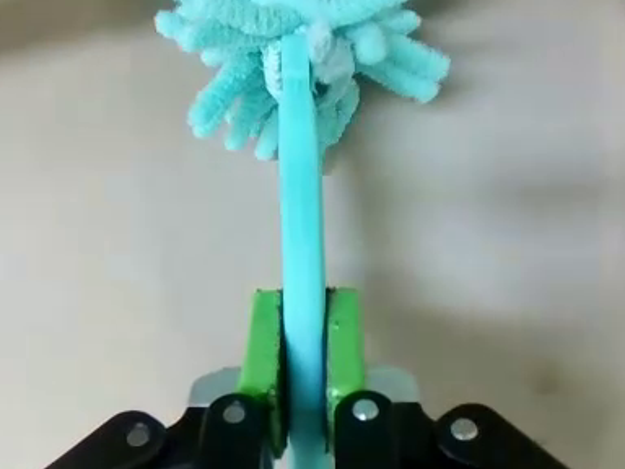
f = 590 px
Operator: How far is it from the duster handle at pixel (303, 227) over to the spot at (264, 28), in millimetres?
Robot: 52
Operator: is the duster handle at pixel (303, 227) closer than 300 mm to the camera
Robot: Yes.
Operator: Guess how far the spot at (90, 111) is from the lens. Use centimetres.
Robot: 22.9
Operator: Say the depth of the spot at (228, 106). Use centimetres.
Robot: 16.5
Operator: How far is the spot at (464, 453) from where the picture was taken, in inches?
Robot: 3.7
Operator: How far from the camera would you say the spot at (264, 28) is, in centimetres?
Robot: 14.3
